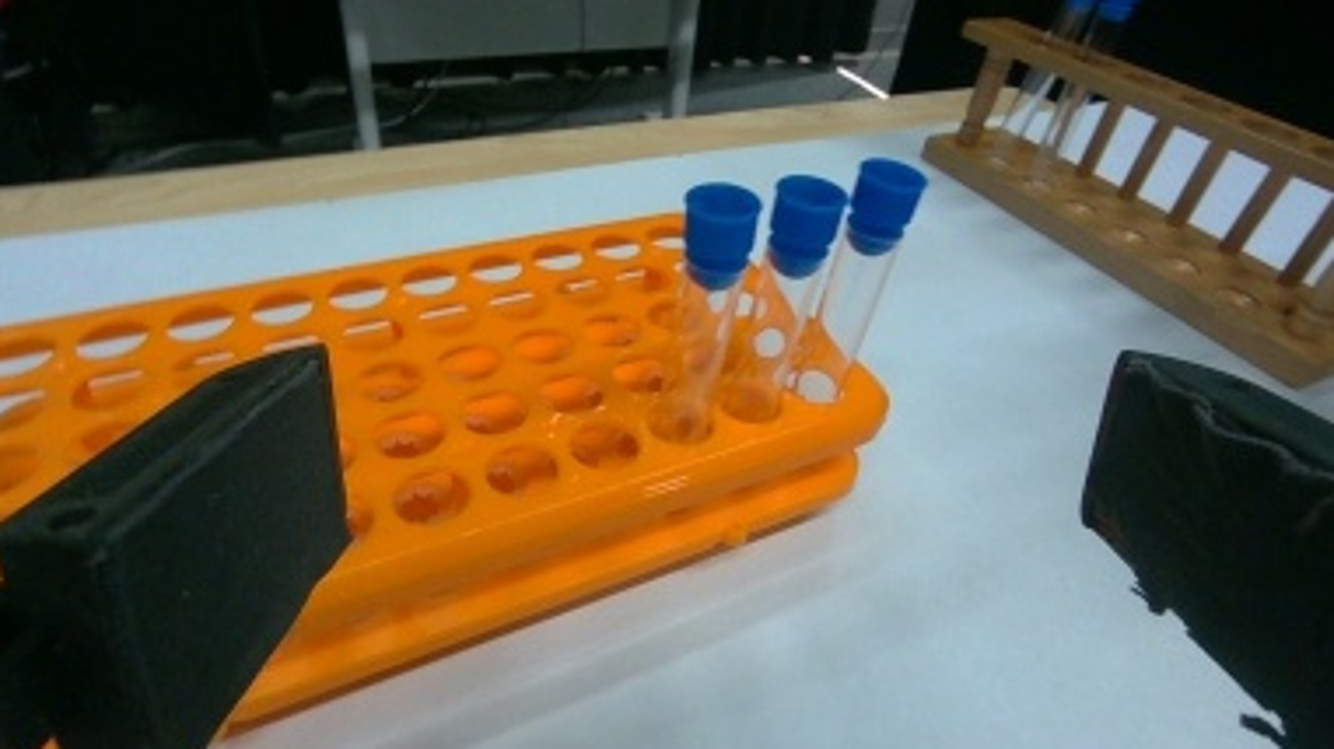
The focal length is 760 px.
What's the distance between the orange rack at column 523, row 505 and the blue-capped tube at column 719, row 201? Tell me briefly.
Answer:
Roughly 0.083 m in a straight line.
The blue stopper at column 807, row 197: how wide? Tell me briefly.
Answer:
Something like 0.014 m.
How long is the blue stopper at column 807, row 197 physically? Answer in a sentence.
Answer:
That's around 0.023 m.
